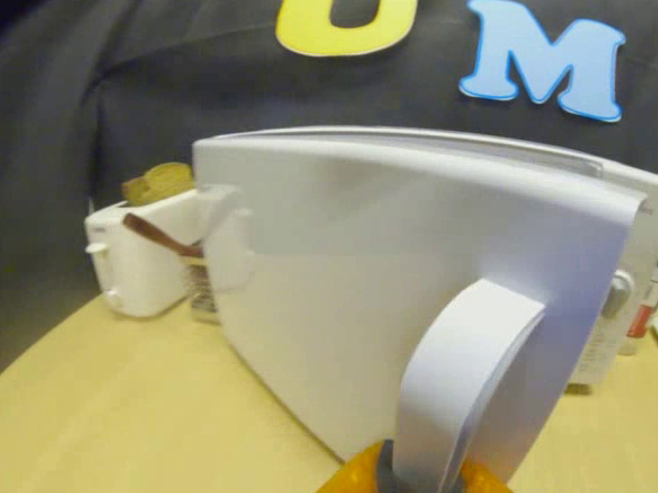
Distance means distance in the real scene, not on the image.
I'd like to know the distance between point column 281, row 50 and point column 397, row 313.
The distance is about 79.4 cm.
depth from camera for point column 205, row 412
It's 31.3 cm away.
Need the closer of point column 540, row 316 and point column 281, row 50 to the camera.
I'd say point column 540, row 316.
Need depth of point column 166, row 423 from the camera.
About 29.3 cm from the camera.
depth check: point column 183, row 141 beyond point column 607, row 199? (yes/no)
yes
